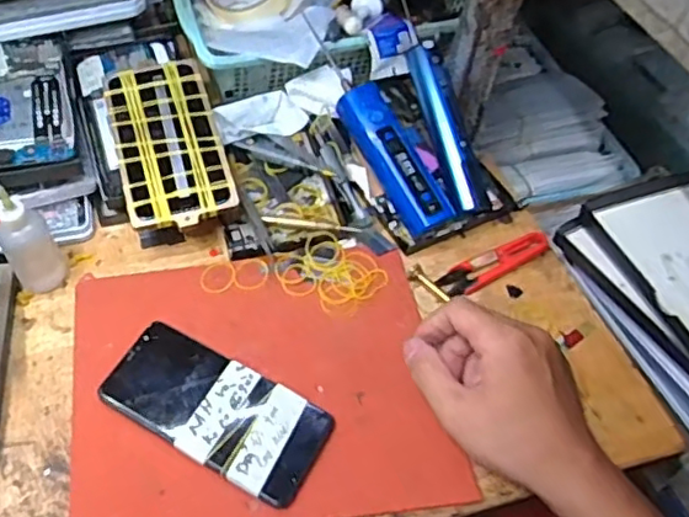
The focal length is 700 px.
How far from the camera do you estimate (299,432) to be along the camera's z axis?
1.506ft

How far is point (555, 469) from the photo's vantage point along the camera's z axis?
1.405 ft

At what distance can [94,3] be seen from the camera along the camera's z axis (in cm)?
60.0

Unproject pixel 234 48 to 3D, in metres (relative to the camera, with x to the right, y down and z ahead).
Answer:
(-0.098, -0.182, 0.594)

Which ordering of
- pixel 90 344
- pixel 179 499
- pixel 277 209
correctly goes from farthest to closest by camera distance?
1. pixel 277 209
2. pixel 90 344
3. pixel 179 499

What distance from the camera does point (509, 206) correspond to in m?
0.598

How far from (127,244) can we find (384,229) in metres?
0.209

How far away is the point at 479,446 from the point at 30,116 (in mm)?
418

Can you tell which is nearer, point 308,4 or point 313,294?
point 313,294

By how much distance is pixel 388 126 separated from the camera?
0.569 metres

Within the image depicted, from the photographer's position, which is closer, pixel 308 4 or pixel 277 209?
pixel 277 209

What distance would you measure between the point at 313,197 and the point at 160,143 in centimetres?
13.5

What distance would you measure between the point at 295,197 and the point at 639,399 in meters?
0.288

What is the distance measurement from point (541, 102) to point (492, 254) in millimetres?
285

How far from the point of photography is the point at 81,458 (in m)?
0.439

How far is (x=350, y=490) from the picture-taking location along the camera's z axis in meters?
0.451

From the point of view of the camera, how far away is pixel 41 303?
51.3cm

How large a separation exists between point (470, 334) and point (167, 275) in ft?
0.762

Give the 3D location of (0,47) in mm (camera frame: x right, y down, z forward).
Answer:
(-310, -190, 583)

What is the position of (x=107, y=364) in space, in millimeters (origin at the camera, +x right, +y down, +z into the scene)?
(-169, 75, 478)

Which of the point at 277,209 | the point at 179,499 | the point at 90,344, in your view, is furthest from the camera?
the point at 277,209

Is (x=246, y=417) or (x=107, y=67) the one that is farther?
(x=107, y=67)

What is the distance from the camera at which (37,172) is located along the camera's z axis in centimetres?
51.7
